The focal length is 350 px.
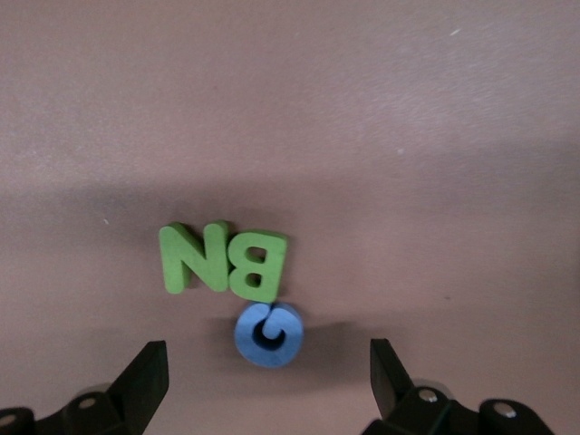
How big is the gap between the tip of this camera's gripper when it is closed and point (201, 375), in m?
0.041

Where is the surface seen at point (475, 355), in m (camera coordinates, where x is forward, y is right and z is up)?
(0.168, 0.089, -0.066)

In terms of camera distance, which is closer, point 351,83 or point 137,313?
point 351,83

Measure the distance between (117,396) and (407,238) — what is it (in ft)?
0.420

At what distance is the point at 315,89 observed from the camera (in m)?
0.150

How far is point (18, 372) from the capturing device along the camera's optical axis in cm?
17.8

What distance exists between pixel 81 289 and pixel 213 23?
0.138 metres

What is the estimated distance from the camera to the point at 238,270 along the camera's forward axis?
15.6cm

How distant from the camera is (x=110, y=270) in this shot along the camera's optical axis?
6.57 inches

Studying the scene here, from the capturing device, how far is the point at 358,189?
6.16 inches

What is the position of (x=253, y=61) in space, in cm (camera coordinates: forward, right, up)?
(14.9, -1.7, 6.7)

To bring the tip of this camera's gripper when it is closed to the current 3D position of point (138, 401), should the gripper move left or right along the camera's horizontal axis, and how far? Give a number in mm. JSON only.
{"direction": "left", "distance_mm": 42}

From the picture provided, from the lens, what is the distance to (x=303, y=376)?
0.173 m

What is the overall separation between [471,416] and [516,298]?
0.274 ft

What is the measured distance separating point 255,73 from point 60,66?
86 mm

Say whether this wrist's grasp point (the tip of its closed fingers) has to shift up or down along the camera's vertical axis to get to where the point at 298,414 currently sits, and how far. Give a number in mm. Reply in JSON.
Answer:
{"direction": "down", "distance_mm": 40}

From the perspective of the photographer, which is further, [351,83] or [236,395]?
[236,395]

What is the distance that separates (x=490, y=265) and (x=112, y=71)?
0.190 metres

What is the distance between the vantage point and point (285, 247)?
154 mm

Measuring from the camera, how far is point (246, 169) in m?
0.157

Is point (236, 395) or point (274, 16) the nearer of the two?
point (274, 16)

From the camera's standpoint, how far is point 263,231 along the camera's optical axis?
0.521 ft

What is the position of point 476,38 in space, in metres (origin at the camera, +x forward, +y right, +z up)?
(0.145, 0.077, 0.075)

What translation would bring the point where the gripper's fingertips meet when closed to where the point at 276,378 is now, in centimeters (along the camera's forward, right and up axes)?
(1.0, 0.3, -2.0)
